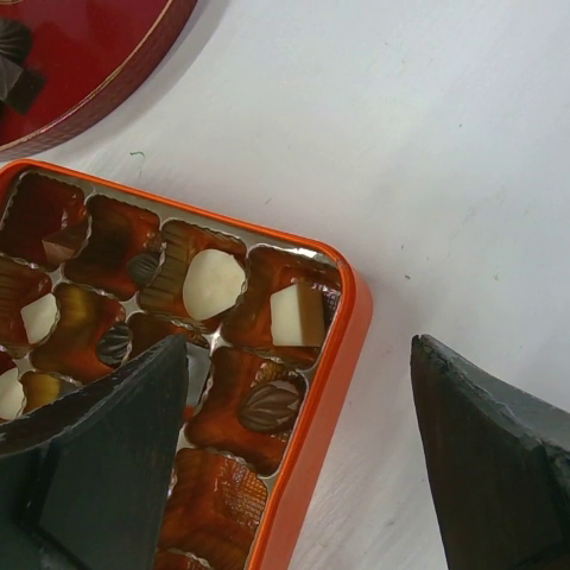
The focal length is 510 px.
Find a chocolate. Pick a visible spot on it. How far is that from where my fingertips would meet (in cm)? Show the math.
Where the fingertips would meet: pixel (297, 344), depth ≈ 15.0 cm
Chocolate: pixel (13, 83), depth ≈ 29.9 cm
Ahead = object depth - fingertip depth = 29.9 - 15.0 = 14.9 cm
Right of the fingertips ≈ -16.8 cm
Down from the fingertips ≈ -13.6 cm
Straight-line distance = √(ahead² + right² + down²) = √(14.9² + (-16.8)² + (-13.6)²) = 26.3 cm
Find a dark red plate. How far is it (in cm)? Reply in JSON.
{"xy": [103, 40], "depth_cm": 30.5}
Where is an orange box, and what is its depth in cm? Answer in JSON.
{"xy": [289, 498], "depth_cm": 20.0}
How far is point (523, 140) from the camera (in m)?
0.236
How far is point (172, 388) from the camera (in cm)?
12.9
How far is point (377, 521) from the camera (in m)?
0.227
